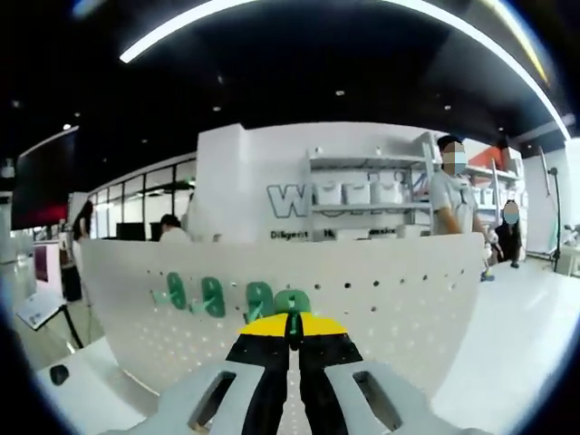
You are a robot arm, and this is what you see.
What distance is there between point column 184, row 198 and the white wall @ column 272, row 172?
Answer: 199 cm
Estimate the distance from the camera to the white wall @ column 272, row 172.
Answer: 271 cm
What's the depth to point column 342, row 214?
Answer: 259 cm
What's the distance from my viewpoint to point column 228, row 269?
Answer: 17 cm
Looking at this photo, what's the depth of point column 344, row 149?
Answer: 256 cm
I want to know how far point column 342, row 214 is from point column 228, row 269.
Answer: 254 cm
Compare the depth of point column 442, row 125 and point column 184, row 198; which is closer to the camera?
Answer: point column 442, row 125
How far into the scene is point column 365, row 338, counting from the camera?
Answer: 15 cm
